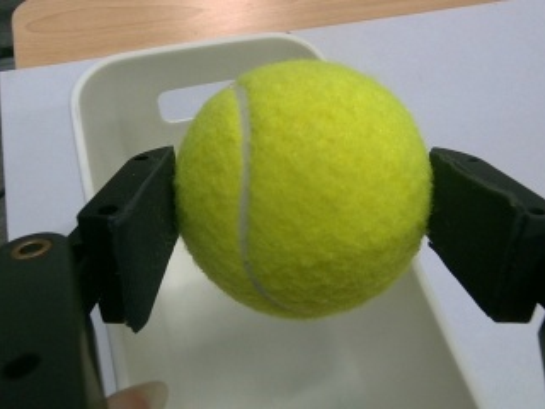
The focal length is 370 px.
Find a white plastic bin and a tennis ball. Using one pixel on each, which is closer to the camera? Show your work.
White plastic bin: at (235, 358), depth ≈ 19.3 cm
Tennis ball: at (304, 171), depth ≈ 8.0 cm
Comparison: 8.0 < 19.3
Closer to the camera: tennis ball
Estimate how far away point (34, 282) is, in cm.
6.4
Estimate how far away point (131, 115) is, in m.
0.172
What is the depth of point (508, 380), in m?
0.196
